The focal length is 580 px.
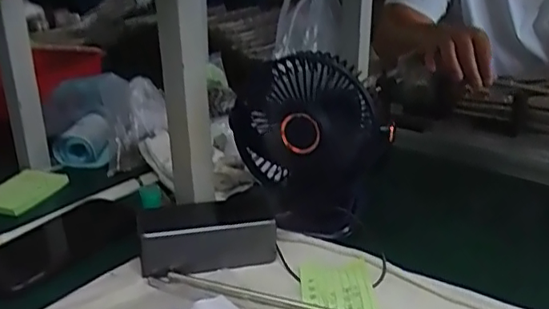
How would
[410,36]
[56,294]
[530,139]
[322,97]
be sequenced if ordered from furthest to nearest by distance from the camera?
[410,36] > [530,139] > [322,97] > [56,294]

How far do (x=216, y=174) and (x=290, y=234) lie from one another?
0.164m

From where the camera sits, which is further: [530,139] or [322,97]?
[530,139]

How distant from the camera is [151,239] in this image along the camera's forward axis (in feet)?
1.772

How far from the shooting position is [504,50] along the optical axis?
1.249 metres

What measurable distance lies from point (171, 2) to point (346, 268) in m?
0.297

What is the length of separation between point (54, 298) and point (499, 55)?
104.8 centimetres

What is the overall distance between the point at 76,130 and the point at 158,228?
403mm

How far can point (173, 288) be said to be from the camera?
0.542 m

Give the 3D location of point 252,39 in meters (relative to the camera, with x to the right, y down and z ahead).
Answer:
(-0.049, -0.254, 1.288)

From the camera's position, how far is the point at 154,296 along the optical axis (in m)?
0.524

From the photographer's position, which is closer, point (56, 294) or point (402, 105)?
point (56, 294)

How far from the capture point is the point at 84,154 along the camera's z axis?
2.786 feet

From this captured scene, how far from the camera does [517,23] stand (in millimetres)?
1238

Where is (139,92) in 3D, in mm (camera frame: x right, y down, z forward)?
(-200, -92, 866)

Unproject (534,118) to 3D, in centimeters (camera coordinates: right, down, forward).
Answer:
(37.6, -5.2, 84.3)

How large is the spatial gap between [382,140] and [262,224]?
145 mm

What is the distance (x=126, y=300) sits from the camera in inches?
20.29

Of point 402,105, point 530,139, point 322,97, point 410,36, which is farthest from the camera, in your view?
point 410,36

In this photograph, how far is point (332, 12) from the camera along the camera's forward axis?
2.633 ft

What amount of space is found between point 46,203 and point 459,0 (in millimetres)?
939

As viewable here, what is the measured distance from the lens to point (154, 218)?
1.904ft

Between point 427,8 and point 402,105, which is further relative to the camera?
point 427,8
